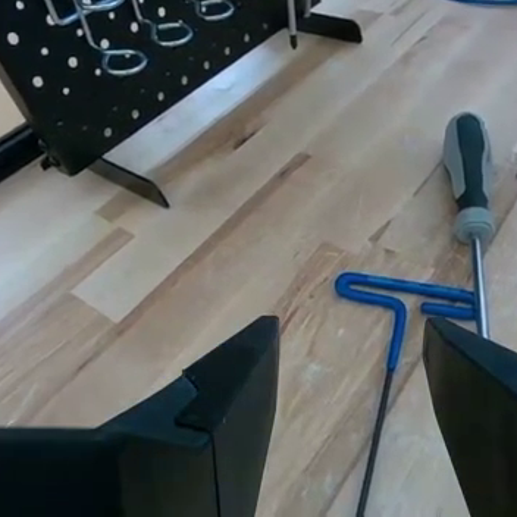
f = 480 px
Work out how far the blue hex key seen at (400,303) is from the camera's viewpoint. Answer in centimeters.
27

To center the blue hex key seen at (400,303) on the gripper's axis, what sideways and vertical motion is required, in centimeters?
right: 4, down: 6

